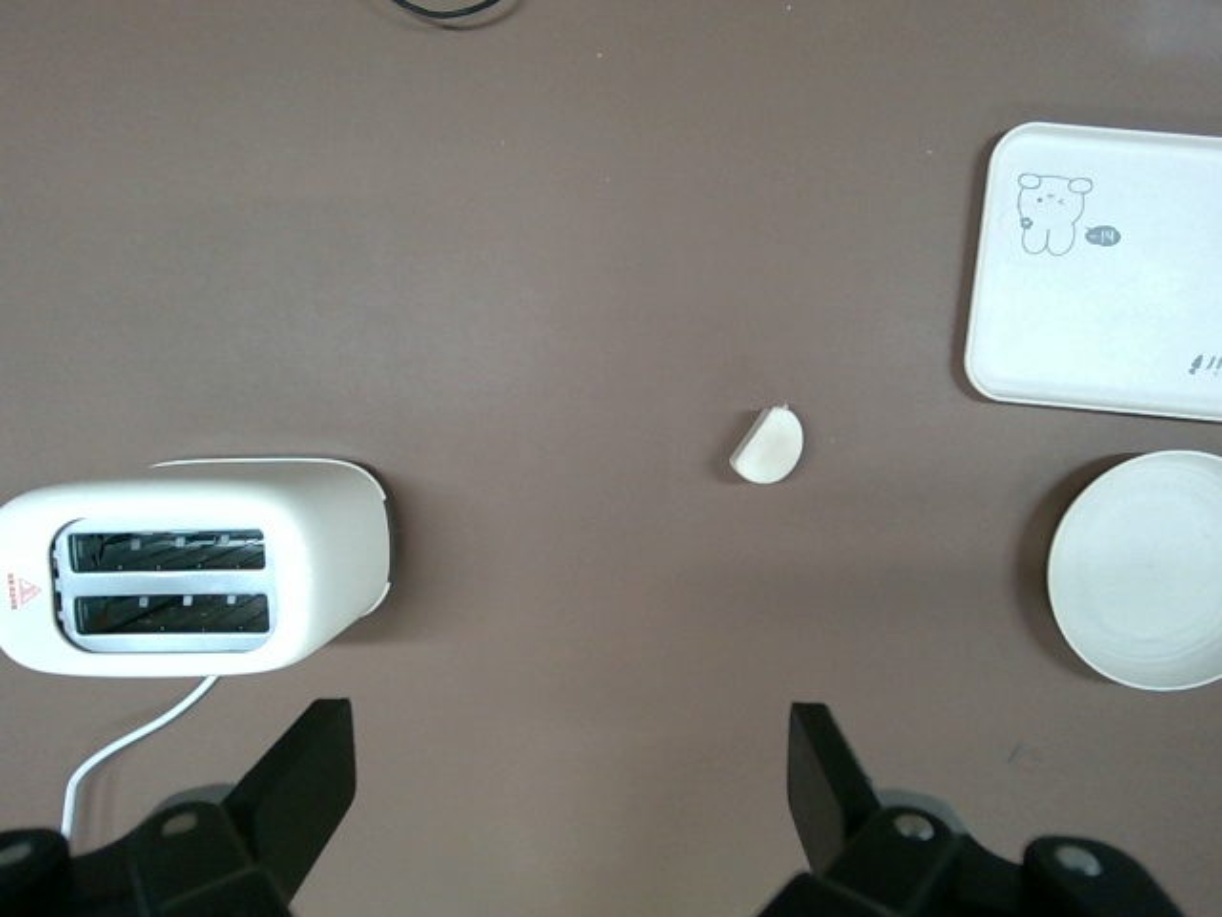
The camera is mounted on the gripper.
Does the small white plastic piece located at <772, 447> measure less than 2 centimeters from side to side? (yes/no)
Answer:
no
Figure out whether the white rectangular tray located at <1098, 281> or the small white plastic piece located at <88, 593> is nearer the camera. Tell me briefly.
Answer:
The small white plastic piece.
